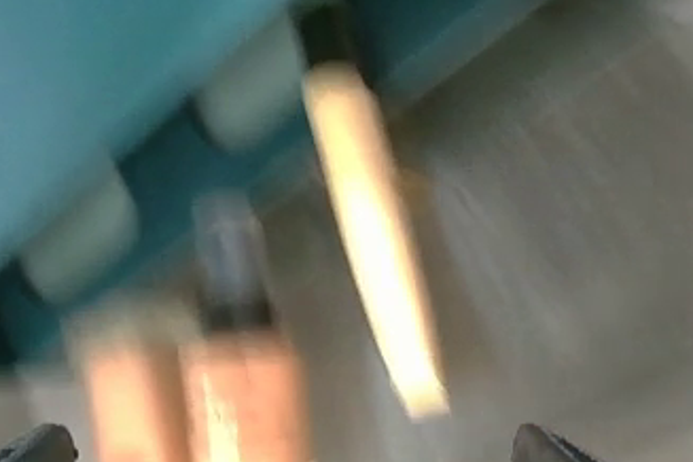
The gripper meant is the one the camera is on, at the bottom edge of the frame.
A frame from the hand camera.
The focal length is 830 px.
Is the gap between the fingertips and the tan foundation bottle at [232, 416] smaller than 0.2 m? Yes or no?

yes

